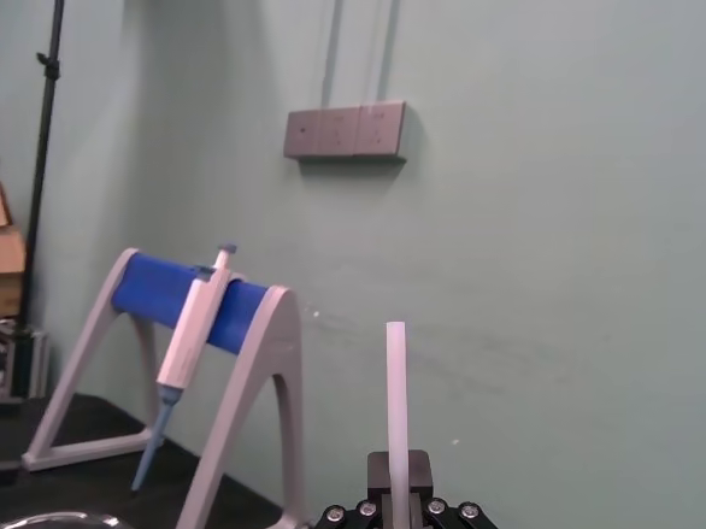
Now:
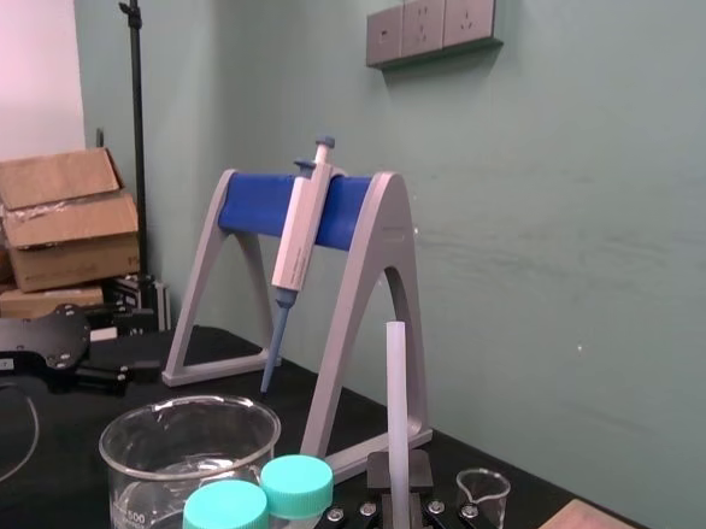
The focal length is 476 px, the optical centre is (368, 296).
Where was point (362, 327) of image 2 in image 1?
[255, 402]
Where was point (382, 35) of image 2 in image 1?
[301, 132]
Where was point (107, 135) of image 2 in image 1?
[2, 166]
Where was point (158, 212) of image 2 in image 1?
[50, 255]
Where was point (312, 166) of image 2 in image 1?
[211, 271]
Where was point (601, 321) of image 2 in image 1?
[474, 419]
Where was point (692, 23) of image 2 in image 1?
[551, 178]
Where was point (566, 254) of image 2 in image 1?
[448, 355]
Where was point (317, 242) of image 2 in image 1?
[209, 342]
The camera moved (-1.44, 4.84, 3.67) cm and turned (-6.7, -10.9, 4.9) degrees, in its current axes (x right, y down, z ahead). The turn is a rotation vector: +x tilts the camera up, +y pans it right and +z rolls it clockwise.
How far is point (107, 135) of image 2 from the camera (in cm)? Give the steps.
Match in image 1: (2, 166)
Lens distortion: small
Corrected for the turn = (2, 166) rotated by (6.7, 10.9, -4.9) degrees = (109, 149)
Shift in y = 149 - 135 = 14 px
Pixels from centre = 149 - 296 = -147 px
Depth = (focal length × move down - pixels from centre × move ahead) / shift = (476 × 4.84 - (-147) × 3.67) / 14 = (2303.84 - (-539.49)) / 14 = 2843.33 / 14 = 203.1 cm
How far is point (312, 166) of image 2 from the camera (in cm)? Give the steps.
Match in image 1: (211, 271)
Lens distortion: small
Corrected for the turn = (211, 271) rotated by (6.7, 10.9, -4.9) degrees = (302, 226)
Shift in y = 226 - 166 = 60 px
Pixels from centre = 226 - 296 = -70 px
Depth = (focal length × move down - pixels from centre × move ahead) / shift = (476 × 4.84 - (-70) × 3.67) / 60 = (2303.84 - (-256.9)) / 60 = 2560.74 / 60 = 42.7 cm
